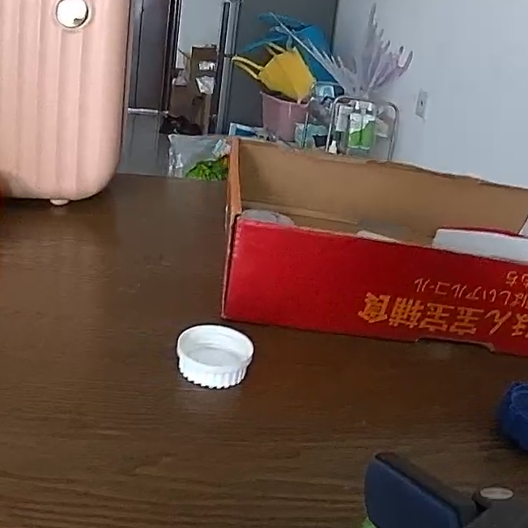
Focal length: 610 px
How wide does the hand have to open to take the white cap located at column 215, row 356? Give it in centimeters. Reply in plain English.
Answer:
Roughly 4.0 centimetres.
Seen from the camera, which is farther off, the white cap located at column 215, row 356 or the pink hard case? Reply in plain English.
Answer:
The pink hard case.
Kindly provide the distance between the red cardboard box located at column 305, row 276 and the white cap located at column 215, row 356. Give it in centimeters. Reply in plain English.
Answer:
The distance is about 8.1 centimetres.
